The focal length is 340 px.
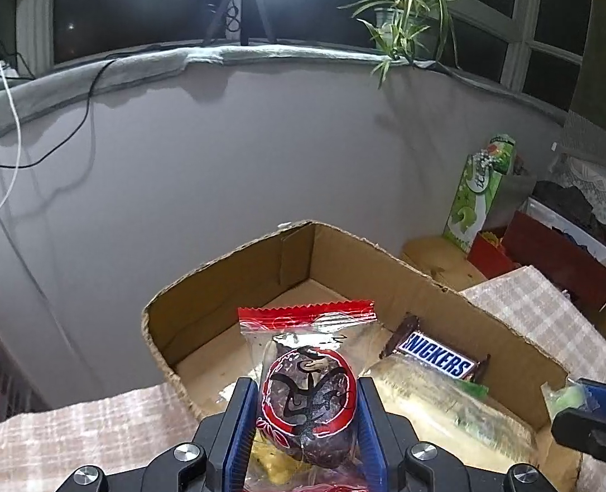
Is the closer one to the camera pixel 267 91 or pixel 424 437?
pixel 424 437

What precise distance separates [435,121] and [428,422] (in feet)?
2.24

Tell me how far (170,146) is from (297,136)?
8.34 inches

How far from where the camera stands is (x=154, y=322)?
193mm

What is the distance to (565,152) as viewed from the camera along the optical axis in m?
0.86

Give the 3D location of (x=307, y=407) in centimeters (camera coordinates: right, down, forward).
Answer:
(0.1, 4.9, 9.6)

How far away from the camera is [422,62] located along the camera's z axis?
1.897 ft

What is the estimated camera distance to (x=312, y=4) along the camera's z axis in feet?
1.65

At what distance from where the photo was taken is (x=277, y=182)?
60.4cm

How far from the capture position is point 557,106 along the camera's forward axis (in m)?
1.51

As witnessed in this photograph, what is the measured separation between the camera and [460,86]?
2.091 feet

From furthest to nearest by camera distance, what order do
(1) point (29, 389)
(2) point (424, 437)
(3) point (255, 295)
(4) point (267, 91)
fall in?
1. (1) point (29, 389)
2. (4) point (267, 91)
3. (3) point (255, 295)
4. (2) point (424, 437)

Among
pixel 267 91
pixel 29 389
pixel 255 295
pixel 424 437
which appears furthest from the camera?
pixel 29 389

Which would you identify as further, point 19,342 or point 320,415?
point 19,342

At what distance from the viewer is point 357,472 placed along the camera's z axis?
0.09 m

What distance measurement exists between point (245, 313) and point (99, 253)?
503 mm

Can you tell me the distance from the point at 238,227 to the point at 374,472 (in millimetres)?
571

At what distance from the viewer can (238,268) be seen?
242mm

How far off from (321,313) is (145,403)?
152mm

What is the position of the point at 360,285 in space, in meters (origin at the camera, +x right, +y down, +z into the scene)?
(0.047, 0.031, 0.273)

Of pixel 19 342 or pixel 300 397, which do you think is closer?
pixel 300 397

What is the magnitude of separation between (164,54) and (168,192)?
22.4 centimetres

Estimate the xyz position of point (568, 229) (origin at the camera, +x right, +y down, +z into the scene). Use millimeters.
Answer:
(676, -72, 689)
